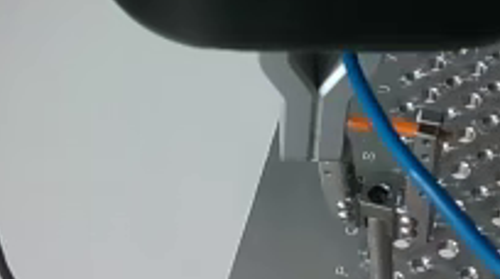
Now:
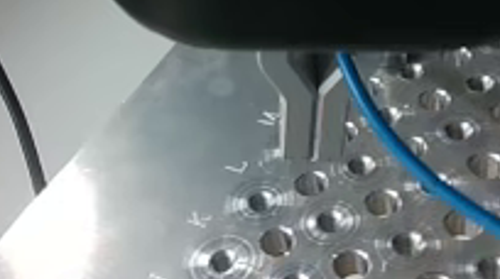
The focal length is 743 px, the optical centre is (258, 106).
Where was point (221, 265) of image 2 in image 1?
out of view
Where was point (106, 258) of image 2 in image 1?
out of view
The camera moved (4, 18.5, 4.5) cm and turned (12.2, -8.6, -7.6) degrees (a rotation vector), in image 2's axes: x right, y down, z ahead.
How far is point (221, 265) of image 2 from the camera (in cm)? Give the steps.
Match in image 1: out of view, so can't triangulate
Depth by eye ≈ 18.4 cm
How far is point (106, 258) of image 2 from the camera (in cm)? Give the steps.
Match in image 1: out of view, so can't triangulate
Depth by eye ≈ 19.2 cm
